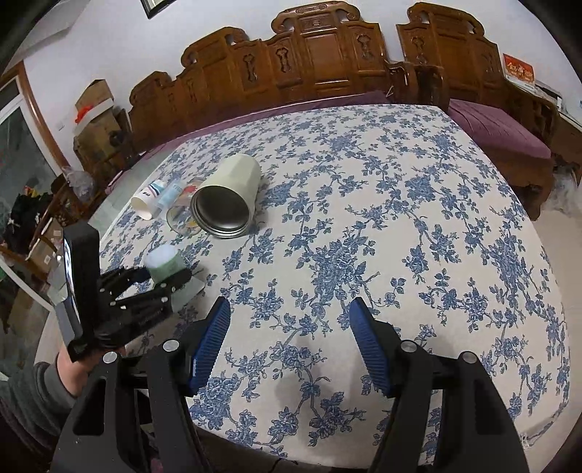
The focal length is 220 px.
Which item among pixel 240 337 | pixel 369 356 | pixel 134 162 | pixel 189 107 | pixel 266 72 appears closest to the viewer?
pixel 369 356

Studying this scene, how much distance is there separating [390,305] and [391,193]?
17.5 centimetres

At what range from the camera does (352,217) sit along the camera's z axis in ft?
0.95

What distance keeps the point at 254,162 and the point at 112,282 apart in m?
0.28

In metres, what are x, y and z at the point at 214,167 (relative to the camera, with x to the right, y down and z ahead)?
(-0.188, -0.192, 0.512)

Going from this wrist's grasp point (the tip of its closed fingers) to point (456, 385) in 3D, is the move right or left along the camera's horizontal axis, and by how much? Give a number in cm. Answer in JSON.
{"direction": "right", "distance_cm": 5.9}

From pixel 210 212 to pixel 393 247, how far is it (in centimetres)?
25.7

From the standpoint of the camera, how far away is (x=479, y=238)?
0.21m

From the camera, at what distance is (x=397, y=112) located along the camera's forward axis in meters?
0.49

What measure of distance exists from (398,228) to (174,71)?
6.124 ft

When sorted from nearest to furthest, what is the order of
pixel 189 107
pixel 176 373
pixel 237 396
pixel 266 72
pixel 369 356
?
pixel 176 373 → pixel 369 356 → pixel 237 396 → pixel 266 72 → pixel 189 107

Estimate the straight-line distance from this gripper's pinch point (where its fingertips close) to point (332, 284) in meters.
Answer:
0.11

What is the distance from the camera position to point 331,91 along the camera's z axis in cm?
105.5

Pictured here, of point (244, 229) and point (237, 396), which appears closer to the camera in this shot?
point (237, 396)

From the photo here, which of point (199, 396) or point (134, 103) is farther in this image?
point (134, 103)

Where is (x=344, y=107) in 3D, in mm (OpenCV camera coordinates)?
(171, -429, 588)

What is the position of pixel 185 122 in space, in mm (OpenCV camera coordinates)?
(-799, -943, 1396)

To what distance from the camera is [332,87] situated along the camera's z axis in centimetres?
103.6

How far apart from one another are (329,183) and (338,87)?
1071mm

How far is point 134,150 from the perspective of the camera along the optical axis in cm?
160.8

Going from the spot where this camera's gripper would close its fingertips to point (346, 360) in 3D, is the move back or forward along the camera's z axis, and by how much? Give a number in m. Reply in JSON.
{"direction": "forward", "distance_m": 0.050}

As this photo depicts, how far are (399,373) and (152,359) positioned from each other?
8.7 centimetres

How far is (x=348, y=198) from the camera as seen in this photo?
315mm

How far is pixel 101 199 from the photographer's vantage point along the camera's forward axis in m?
1.41

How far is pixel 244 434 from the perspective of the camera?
0.15 metres

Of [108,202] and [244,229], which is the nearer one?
[244,229]

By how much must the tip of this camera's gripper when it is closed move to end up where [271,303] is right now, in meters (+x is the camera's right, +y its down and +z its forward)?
(-0.021, 0.027, 0.110)
